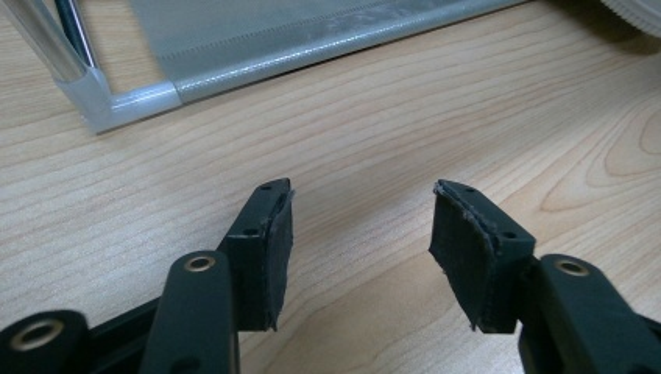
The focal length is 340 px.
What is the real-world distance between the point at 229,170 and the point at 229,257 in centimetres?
6.9

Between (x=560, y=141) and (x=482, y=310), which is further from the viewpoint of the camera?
(x=560, y=141)

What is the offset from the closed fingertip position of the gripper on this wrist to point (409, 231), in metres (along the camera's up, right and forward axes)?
(-0.010, 0.021, 0.019)

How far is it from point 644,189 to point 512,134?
6.6 centimetres

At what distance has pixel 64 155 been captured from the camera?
5.02 inches

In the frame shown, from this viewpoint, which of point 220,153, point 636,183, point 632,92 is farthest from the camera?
point 632,92

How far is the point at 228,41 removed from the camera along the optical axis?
0.163m

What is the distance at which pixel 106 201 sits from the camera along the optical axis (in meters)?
0.122

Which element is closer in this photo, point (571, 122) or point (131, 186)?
point (131, 186)

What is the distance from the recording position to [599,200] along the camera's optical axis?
15.2 centimetres

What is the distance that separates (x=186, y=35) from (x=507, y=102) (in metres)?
0.164

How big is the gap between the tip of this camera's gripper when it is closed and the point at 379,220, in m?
0.022

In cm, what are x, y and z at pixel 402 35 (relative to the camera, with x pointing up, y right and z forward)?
(8.2, 3.9, 18.1)

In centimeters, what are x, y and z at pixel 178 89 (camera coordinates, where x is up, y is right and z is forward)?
(4.0, -6.3, 13.9)

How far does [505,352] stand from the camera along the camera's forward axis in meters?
0.116

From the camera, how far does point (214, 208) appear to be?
4.98 inches

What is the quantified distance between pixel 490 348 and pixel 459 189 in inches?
2.52

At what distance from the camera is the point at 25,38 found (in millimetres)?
98

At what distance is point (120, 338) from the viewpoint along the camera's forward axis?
0.060 m

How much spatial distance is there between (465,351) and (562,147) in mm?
113

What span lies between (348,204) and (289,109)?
2.05 inches

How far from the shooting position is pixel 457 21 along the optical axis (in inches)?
7.73

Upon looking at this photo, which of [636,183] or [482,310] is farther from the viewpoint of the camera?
[636,183]

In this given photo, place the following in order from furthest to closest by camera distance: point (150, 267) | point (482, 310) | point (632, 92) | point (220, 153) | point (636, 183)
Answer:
point (632, 92) > point (636, 183) > point (220, 153) > point (150, 267) > point (482, 310)

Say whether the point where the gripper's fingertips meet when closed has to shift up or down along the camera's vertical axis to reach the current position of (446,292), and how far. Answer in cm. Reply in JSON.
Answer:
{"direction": "down", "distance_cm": 3.1}

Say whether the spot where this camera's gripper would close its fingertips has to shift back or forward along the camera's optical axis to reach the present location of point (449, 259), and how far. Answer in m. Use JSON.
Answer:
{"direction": "back", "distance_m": 0.023}

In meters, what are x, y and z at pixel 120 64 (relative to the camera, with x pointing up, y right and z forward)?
(0.055, -0.094, 0.150)
